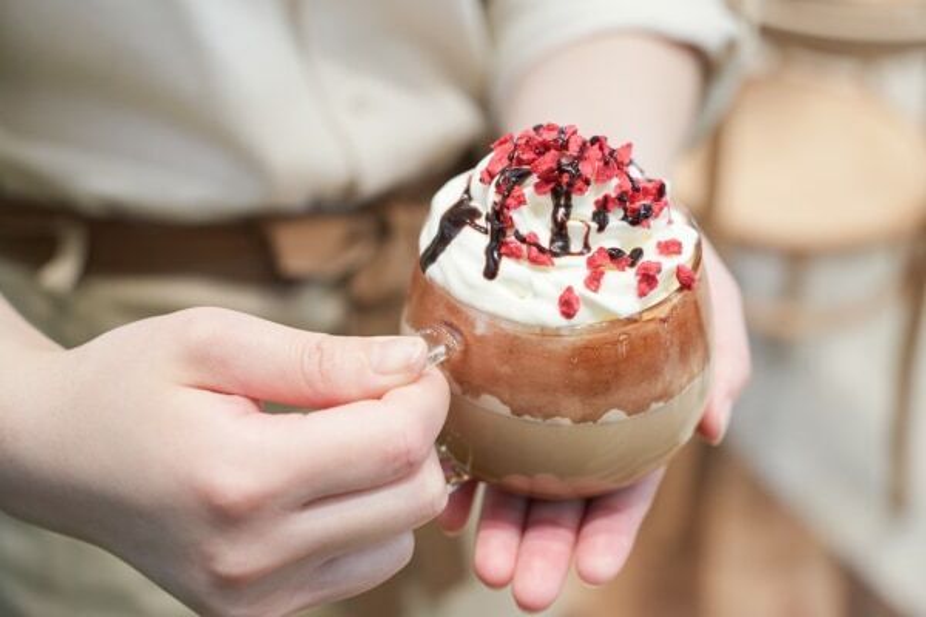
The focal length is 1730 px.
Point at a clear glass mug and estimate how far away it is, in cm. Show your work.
Pixel: (565, 381)
Edge pixels: (454, 394), (707, 387)
Size in pixels = sqrt((707 - 454)**2 + (394 - 387)**2) = 253 px
True size ~ 7.2 cm
Distance = focal length * true size / size in pixels = 1730 * 7.2 / 253 = 49.2 cm
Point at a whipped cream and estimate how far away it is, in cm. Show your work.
Pixel: (565, 272)
Edge pixels: (420, 247), (689, 266)
Size in pixels = sqrt((689 - 420)**2 + (266 - 247)**2) = 270 px
True size ~ 7.5 cm
Distance = focal length * true size / size in pixels = 1730 * 7.5 / 270 = 48.1 cm
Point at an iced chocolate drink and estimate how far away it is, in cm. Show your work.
Pixel: (564, 316)
Edge pixels: (539, 125), (588, 495)
Size in pixels = sqrt((588 - 539)**2 + (495 - 125)**2) = 373 px
True size ~ 10.6 cm
Distance = focal length * true size / size in pixels = 1730 * 10.6 / 373 = 49.2 cm
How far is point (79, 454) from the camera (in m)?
0.461
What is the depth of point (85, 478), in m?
0.461
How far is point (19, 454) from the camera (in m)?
0.471
